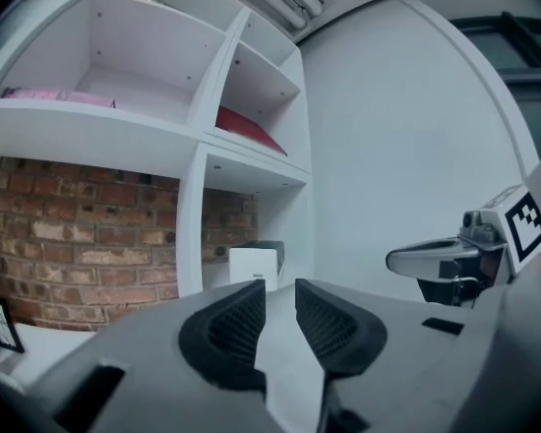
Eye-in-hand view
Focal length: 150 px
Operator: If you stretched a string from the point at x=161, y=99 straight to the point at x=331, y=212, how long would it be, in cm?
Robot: 80.2 centimetres
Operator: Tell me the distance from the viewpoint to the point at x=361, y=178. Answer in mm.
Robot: 569 millimetres
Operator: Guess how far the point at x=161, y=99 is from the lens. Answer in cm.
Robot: 32.7 centimetres
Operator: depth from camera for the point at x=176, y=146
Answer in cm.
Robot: 21.3 centimetres
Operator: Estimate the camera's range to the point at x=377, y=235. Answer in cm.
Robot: 51.8 centimetres
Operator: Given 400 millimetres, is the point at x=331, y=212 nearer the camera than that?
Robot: nope
